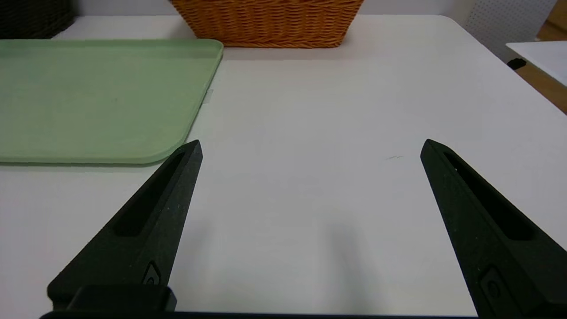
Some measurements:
When the point at (381, 215) and the tray at (98, 98) are compared by distance to the camera, the closer is the point at (381, 215).
The point at (490, 128) sits 11.4 inches from the camera.
The camera is separated from the point at (243, 58) by 16.7 inches.
The point at (173, 219) sits 3.8 inches from the camera.
In camera coordinates, the point at (409, 87) has a depth of 14.1 inches.
Between the point at (364, 231) and the point at (81, 100), the one that lies farther from the camera is the point at (81, 100).
